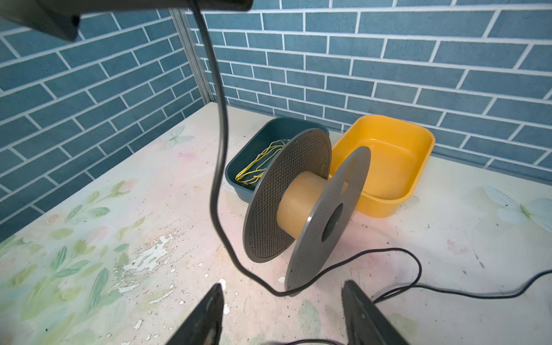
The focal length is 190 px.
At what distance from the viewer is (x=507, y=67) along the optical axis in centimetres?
34.0

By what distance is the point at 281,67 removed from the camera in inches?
22.36

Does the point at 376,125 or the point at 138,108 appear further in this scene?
the point at 138,108

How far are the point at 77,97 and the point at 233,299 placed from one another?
0.607 meters

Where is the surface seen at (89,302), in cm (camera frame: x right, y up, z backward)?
(-31.6, -18.8, -31.9)

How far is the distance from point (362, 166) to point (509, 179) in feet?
1.328

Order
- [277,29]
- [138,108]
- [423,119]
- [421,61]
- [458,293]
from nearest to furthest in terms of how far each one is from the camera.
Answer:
[458,293] → [421,61] → [423,119] → [277,29] → [138,108]

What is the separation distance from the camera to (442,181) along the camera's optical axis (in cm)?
41.2

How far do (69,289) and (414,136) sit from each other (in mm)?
738

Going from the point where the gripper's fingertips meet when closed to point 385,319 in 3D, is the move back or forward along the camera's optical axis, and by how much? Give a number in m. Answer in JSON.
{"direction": "back", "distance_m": 0.024}

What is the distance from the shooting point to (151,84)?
24.63 inches

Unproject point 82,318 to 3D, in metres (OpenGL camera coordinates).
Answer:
(-0.315, -0.202, -0.306)

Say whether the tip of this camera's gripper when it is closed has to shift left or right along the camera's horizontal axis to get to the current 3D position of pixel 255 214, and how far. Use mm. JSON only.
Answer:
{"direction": "left", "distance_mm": 27}

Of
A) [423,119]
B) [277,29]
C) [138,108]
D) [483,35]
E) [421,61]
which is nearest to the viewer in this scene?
[483,35]

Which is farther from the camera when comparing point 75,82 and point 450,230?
point 75,82

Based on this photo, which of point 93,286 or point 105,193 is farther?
point 105,193

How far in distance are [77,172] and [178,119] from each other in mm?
332

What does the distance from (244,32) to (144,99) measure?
1.223 feet

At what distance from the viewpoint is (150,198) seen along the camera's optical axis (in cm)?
45.9

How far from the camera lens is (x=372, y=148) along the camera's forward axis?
0.493 meters

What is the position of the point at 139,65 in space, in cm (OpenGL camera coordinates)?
(-42.7, 32.6, -58.5)

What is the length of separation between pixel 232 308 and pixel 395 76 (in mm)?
536

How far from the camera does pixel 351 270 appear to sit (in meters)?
0.314

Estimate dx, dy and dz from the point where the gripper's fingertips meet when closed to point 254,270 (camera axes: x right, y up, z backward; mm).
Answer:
(-44, -92, -233)

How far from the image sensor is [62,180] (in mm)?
514

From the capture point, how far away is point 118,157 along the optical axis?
0.608 meters

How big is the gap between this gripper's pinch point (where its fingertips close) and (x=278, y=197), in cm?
15.4
